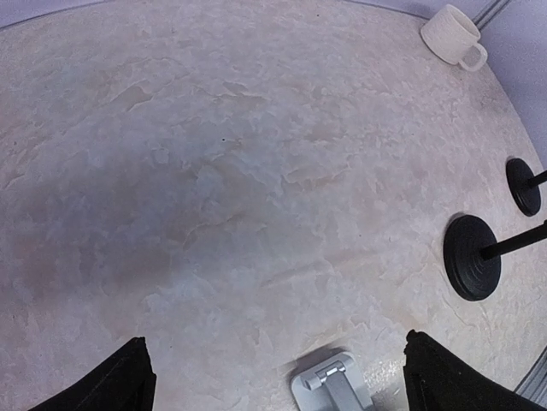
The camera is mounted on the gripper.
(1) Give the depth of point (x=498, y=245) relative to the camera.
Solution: 287 millimeters
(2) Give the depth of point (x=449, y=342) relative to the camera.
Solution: 285 millimeters
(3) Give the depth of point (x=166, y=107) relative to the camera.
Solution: 281 millimeters
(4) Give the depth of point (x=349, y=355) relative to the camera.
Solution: 234 millimeters
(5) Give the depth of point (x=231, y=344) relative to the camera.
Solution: 229 millimeters
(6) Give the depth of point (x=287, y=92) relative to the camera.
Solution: 329 millimeters
